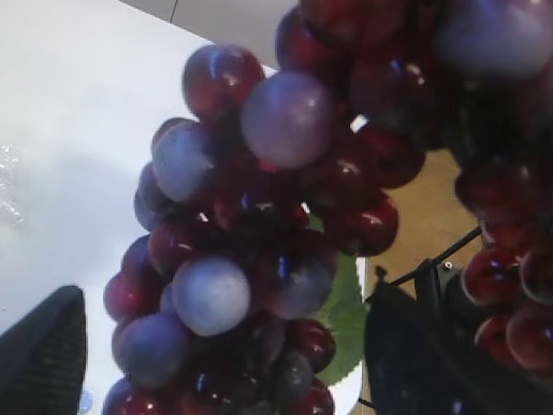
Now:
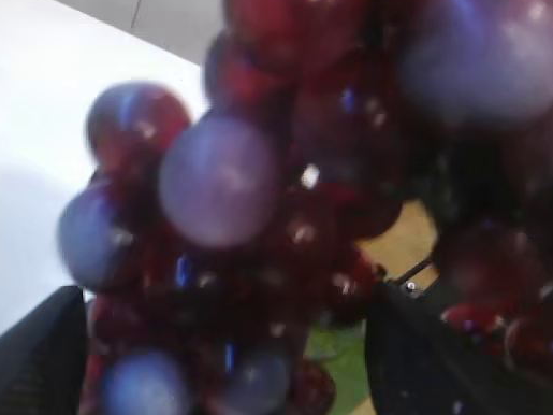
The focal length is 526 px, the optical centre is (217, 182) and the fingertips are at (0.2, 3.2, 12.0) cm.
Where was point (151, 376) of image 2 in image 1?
[223, 274]
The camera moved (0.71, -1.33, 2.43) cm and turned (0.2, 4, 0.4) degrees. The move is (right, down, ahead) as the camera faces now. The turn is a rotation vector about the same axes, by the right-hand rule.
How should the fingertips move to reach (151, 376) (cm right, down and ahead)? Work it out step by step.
Same point in image 1: (223, 274)
Lens distortion: small
Corrected for the turn = (223, 274) rotated by (-0.2, -4, -0.4) degrees = (187, 276)
Shift in y = 276 - 376 = -100 px
Pixels from centre = 276 - 182 = 94 px
Depth = (focal length * move down - pixels from centre * move ahead) / shift = (526 * (-1.33) - 94 * 2.43) / (-100) = (-699.58 - 228.42) / (-100) = -928 / (-100) = 9.3 cm
Right of the camera = (x - centre x) * depth / focal length = (151 - 217) * 9.3 / 526 = -1.2 cm
Down from the camera = (y - centre y) * depth / focal length = (376 - 182) * 9.3 / 526 = 3.4 cm
Offset = (right, down, depth) - fingertips = (-1.2, 3.4, 9.3) - (0.2, 3.2, 12.0) = (-1.4, 0.2, -2.7) cm
Would closing now pinch that exact spot? maybe
